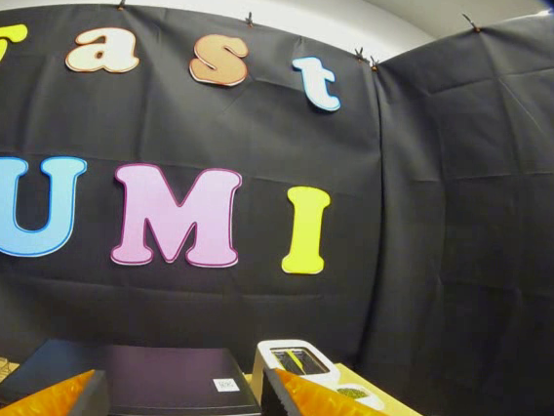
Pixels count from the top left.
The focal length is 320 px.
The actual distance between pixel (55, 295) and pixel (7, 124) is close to 61.8 centimetres.
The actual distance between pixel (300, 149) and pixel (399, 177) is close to 42.6 centimetres.
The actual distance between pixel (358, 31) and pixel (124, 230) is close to 160.8 centimetres.
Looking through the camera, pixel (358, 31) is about 143.7 centimetres away.
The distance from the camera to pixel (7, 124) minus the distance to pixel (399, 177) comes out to -53.7 centimetres.
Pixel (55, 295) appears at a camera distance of 68.1 centimetres.
